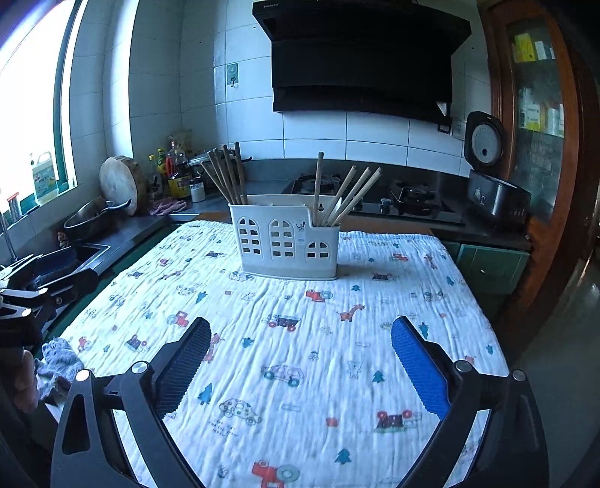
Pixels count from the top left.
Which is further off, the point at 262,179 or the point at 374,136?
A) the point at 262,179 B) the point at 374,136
A)
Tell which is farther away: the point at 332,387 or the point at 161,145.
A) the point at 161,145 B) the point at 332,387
A)
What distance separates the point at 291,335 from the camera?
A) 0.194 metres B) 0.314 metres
B)
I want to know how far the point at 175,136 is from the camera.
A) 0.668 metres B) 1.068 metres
B)
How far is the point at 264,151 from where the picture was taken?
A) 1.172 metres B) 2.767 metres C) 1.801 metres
A)
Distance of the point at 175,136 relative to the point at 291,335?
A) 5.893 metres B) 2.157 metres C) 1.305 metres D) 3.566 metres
C)
